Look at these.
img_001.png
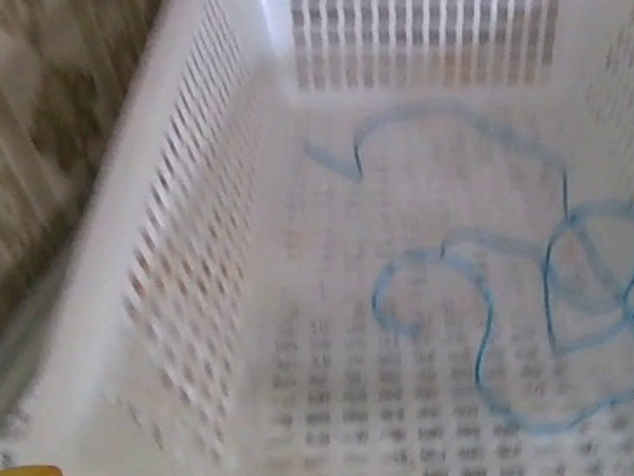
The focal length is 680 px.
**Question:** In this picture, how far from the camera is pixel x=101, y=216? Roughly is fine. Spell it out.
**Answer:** twenty-four centimetres

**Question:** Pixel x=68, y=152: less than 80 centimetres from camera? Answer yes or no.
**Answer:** yes

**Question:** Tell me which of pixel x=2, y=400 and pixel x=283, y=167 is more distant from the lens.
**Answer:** pixel x=283, y=167

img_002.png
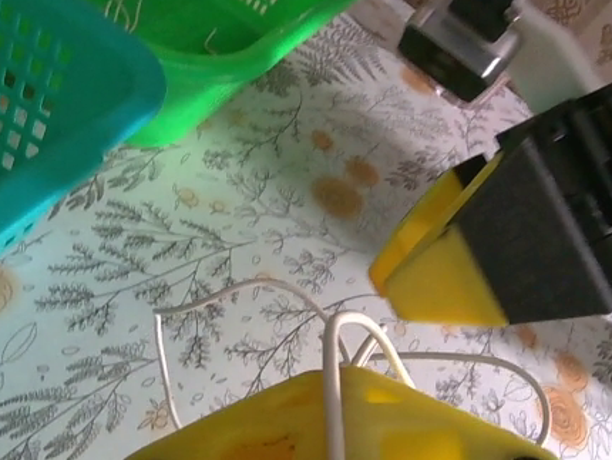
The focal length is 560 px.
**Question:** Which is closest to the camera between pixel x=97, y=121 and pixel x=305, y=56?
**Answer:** pixel x=97, y=121

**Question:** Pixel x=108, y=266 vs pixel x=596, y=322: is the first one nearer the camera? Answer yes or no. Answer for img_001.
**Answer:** yes

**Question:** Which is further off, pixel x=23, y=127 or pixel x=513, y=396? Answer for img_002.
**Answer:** pixel x=513, y=396

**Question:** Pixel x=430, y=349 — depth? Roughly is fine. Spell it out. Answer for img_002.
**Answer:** thirty-four centimetres

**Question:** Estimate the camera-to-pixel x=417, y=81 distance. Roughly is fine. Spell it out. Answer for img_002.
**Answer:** fifty-four centimetres

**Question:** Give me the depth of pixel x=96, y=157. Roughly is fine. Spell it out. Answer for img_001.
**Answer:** forty-seven centimetres

